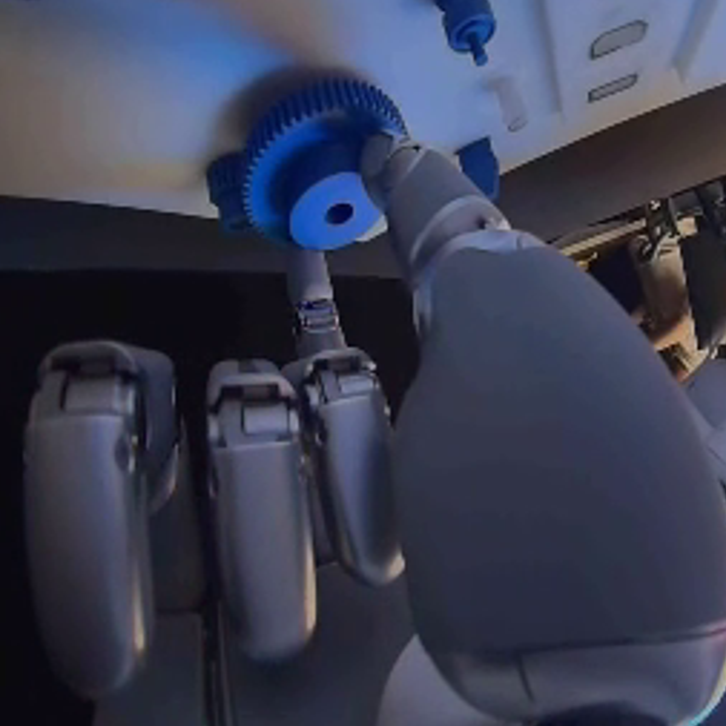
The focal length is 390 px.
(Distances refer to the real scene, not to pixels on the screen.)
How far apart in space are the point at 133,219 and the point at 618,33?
8.38 inches

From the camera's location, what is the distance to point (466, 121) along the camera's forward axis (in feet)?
0.511

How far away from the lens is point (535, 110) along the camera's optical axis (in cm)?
15.5

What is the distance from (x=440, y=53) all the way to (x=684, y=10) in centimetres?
9.4

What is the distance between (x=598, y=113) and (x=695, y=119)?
0.421ft

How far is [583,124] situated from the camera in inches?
6.65

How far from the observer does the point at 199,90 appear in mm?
96

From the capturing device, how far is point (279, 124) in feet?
0.357

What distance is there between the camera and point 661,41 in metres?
0.099

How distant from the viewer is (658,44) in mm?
101

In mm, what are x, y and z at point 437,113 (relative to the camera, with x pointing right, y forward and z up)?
(30, 145, 83)

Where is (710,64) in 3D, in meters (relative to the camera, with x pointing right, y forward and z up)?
(0.165, 0.114, 0.114)

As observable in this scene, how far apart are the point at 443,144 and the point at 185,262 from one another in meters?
0.171

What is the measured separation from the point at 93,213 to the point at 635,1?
21.8cm

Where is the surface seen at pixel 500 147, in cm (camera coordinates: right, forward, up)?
(7.4, 19.0, 9.5)

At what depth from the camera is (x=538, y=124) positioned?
6.65 inches

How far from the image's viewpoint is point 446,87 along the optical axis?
0.419 ft
